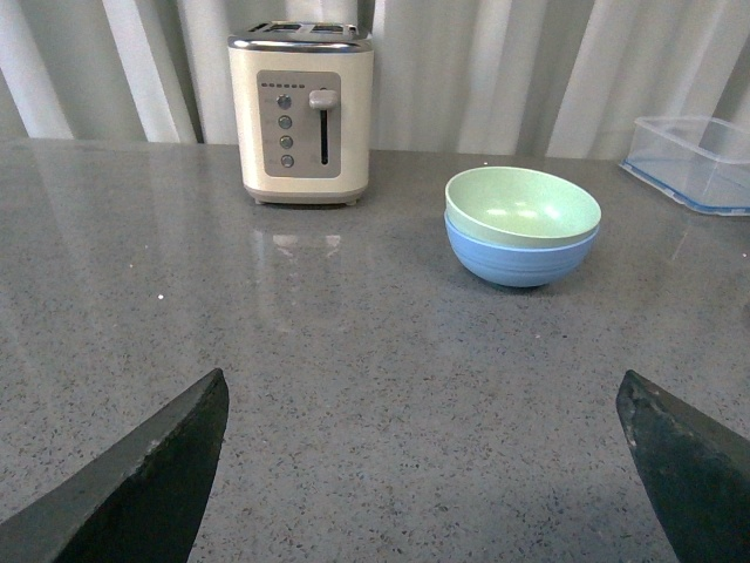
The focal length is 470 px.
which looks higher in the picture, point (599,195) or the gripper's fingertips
Point (599,195).
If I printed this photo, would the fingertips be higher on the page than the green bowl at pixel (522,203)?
No.
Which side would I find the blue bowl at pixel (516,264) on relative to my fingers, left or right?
Right.
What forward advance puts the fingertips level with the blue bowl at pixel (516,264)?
26.9 centimeters.
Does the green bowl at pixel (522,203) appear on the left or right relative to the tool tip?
Right.
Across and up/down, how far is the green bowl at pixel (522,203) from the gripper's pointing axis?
14.6 centimeters right, then 9.8 centimeters down.
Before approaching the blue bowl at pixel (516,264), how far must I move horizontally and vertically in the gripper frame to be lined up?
10.9 centimeters right, then 10.8 centimeters down.
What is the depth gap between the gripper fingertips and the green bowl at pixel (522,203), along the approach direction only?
39.0 centimeters.
